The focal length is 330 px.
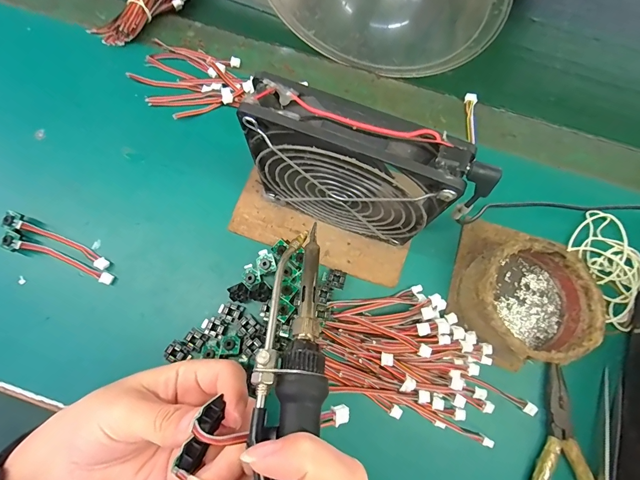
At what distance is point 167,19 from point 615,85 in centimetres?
43.7

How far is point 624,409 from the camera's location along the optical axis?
0.241 metres

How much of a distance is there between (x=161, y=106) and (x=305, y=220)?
0.171 metres

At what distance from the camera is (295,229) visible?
0.274 m

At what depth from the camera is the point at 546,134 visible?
0.306m

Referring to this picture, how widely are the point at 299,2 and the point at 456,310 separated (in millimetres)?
281

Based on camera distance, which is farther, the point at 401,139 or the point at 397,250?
the point at 397,250

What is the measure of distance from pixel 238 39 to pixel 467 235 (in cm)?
28.2

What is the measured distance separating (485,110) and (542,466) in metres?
0.288

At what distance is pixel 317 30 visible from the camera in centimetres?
29.4

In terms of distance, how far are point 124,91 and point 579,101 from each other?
16.79 inches

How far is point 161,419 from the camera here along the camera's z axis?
17.2cm

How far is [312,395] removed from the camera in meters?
0.142

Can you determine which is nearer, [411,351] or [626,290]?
[411,351]

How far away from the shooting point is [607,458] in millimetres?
229

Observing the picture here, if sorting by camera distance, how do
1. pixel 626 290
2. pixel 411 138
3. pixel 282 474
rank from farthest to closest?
pixel 626 290, pixel 411 138, pixel 282 474

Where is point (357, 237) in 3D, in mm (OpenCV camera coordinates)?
(31, -2, 274)

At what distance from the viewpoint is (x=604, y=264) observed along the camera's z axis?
10.72 inches

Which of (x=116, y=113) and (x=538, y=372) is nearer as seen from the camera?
(x=538, y=372)

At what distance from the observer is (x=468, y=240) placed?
27.7 centimetres

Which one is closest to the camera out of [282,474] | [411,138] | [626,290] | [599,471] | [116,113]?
[282,474]

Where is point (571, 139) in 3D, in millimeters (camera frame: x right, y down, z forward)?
(229, -92, 304)

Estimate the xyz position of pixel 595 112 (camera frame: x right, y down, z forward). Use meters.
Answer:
(0.262, -0.121, 0.317)
